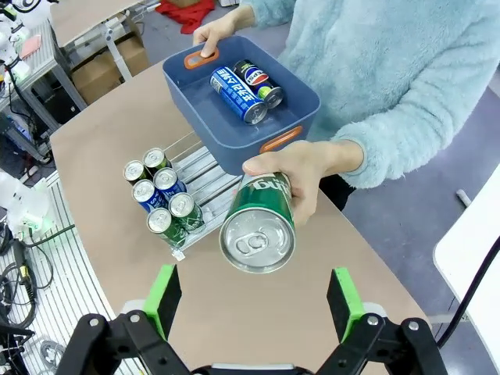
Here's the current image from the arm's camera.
Suppose the photo is turned upside down. Does the blue-and-white can near 233,90 end up nearer the top than the green can near 162,224?
=> no
Suppose the picture is drawn on a screen starting at its bottom row. Which shows up first, the green can near 162,224 or the blue-and-white can near 233,90?
=> the green can
